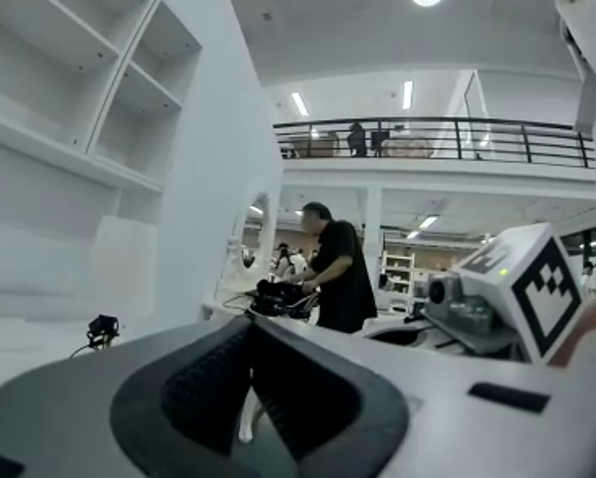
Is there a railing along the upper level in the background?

Yes, a dark railing runs along the upper level.

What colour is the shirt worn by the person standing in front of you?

Black.

The surface at (210, 288) vs the lamp at pixel (103, 329): is the first one nearer the camera?

Nope

Which is further into the scene, the surface at (234, 111) or the surface at (86, 286)?

The surface at (234, 111)

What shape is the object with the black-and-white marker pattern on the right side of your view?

It is shaped like a cube.

